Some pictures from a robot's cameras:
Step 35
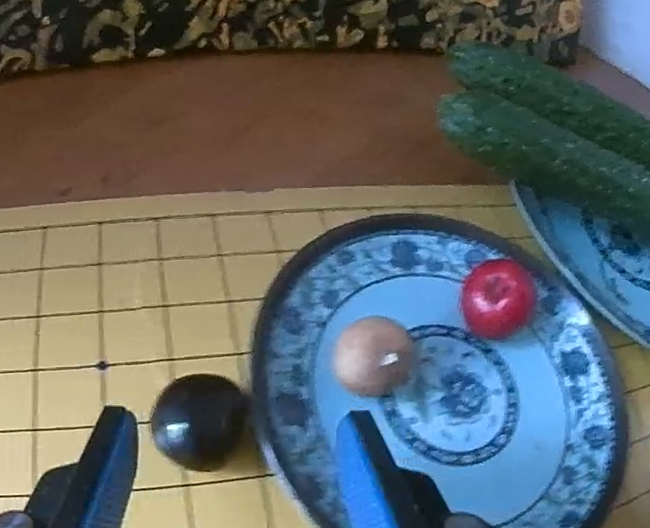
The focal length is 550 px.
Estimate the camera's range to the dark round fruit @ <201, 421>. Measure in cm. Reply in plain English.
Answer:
Along the camera's viewing axis, the dark round fruit @ <201, 421> is 14.3 centimeters out.
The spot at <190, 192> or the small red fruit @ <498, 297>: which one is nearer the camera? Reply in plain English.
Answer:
Depth-wise, of the spot at <190, 192> and the small red fruit @ <498, 297>, the nearer is the small red fruit @ <498, 297>.
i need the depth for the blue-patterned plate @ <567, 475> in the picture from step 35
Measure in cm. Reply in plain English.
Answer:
The blue-patterned plate @ <567, 475> in the picture from step 35 appears at a camera distance of 17.4 centimeters.
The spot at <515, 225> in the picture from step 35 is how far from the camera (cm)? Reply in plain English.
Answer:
The spot at <515, 225> in the picture from step 35 sits 26.4 centimeters from the camera.
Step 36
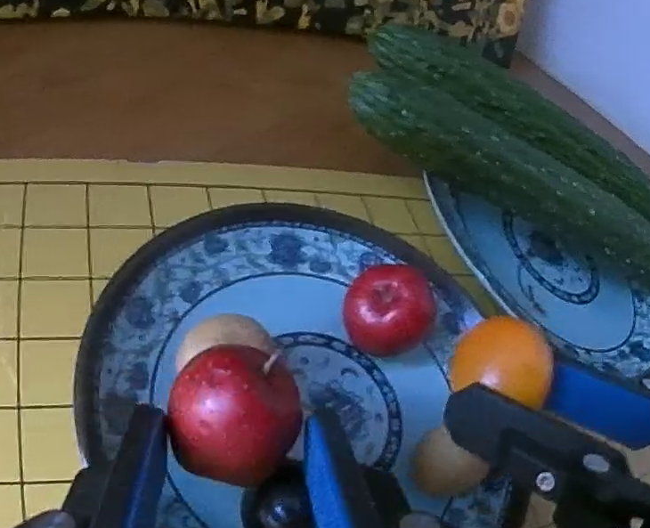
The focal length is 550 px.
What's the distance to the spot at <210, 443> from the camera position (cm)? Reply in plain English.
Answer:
The distance between the camera and the spot at <210, 443> comes out to 10.4 centimeters.
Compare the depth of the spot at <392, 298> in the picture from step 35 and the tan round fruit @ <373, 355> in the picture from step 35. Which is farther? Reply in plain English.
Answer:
Measured from the camera, the farther of the spot at <392, 298> in the picture from step 35 and the tan round fruit @ <373, 355> in the picture from step 35 is the spot at <392, 298> in the picture from step 35.
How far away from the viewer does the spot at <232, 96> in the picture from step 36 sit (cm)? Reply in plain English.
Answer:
The spot at <232, 96> in the picture from step 36 has a depth from the camera of 26.5 centimeters.
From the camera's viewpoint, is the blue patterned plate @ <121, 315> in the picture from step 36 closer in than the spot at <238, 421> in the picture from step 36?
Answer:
No.
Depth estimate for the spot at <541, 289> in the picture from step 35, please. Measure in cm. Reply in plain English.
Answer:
The distance between the camera and the spot at <541, 289> in the picture from step 35 comes out to 22.1 centimeters.
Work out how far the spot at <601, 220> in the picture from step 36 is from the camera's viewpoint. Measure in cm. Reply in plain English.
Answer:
In camera coordinates, the spot at <601, 220> in the picture from step 36 has a depth of 23.2 centimeters.
